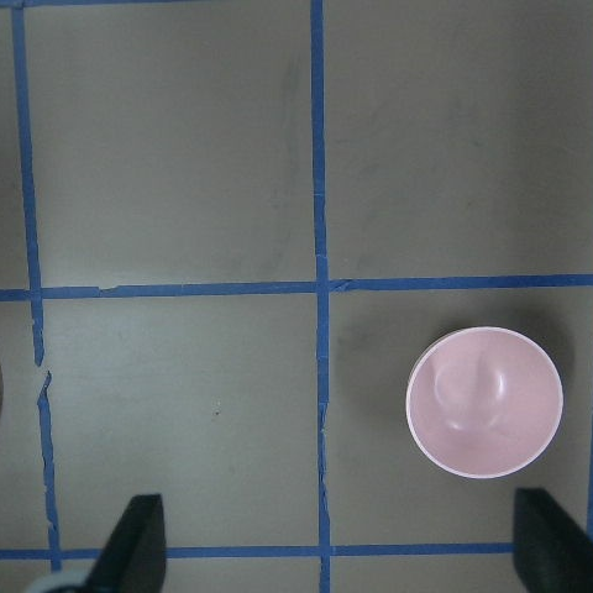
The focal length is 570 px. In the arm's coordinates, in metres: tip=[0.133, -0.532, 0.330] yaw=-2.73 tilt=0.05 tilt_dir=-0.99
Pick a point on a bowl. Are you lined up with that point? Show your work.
Bowl: at (483, 395)
Going straight down, the gripper lands at: (314, 344)
Error right in the picture ≈ 0.143 m
Error up in the picture ≈ -0.046 m
Picture right, in the arm's axes = (cos(yaw), sin(yaw)) = (cos(-2.73), sin(-2.73)) = (-0.916, -0.400)
Picture up, in the arm's axes = (-sin(yaw), cos(yaw)) = (0.400, -0.916)
Move = error right × picture right + error up × picture up = 0.143 × (-0.916, -0.400) + (-0.046) × (0.400, -0.916) = (-0.149, -0.015) m
Target = tip + move = (0.133, -0.532) + (-0.149, -0.015) = (-0.016, -0.547) m
Distance to move = √((-0.149)² + (-0.015)²) = 0.150 m
Lined up (within 0.02 m)? 0.150 ≥ 0.02, so no
